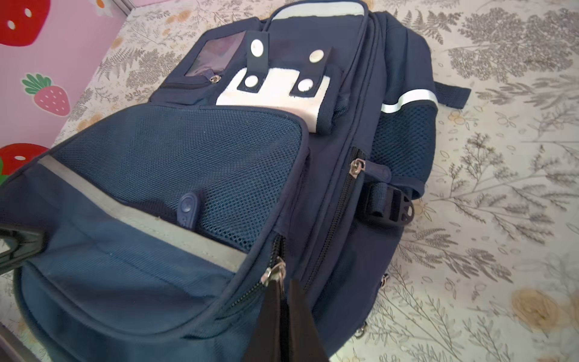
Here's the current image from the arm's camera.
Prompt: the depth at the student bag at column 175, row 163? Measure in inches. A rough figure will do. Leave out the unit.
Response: 6

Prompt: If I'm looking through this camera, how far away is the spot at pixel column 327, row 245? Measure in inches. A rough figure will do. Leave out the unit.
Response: 5

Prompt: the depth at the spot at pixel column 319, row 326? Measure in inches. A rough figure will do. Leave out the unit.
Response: 5

